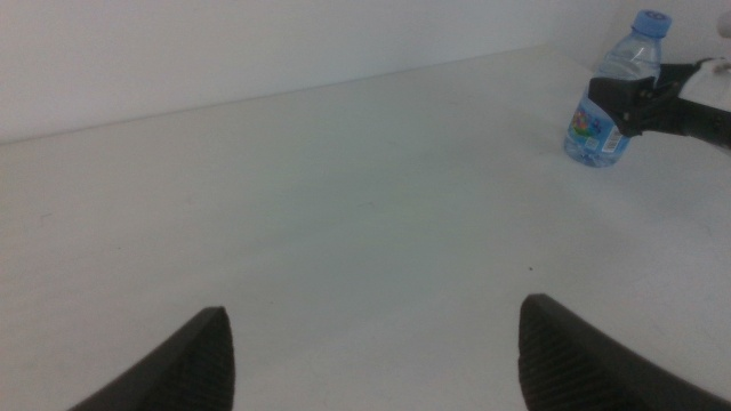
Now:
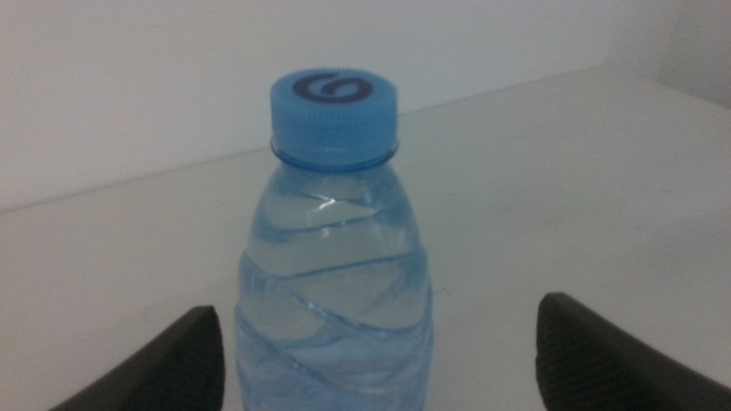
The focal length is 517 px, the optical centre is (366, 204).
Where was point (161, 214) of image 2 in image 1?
[191, 146]
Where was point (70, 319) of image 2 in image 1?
[139, 210]
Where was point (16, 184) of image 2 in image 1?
[95, 120]
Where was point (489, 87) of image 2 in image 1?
[444, 59]
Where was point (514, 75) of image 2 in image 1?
[466, 50]
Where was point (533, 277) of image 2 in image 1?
[431, 207]
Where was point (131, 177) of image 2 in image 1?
[170, 118]
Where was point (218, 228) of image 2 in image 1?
[230, 160]
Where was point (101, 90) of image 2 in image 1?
[154, 60]
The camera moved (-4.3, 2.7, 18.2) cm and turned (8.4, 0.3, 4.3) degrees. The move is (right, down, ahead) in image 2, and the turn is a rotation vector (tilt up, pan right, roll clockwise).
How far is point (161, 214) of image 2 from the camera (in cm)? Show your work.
Match in image 1: (191, 146)
Lens distortion: small
Without the rotation = (191, 146) rotated by (-8.4, -0.3, -4.3) degrees = (188, 235)
Disparity in x = 188 - 161 = 27 px
Pixels from centre = 188 - 366 = -178 px
Depth = (focal length × move right - pixels from centre × move ahead) / disparity = (517 × (-4.3) - (-178) × 18.2) / 27 = (-2223.1 - (-3239.6)) / 27 = 1016.5 / 27 = 37.6 cm
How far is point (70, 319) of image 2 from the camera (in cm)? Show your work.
Match in image 1: (139, 210)
Lens distortion: small
Without the rotation = (139, 210) rotated by (-8.4, -0.3, -4.3) degrees = (136, 304)
Disparity in x = 136 - 70 = 66 px
Pixels from centre = 136 - 366 = -230 px
Depth = (focal length × move right - pixels from centre × move ahead) / disparity = (517 × (-4.3) - (-230) × 18.2) / 66 = (-2223.1 - (-4186)) / 66 = 1962.9 / 66 = 29.7 cm
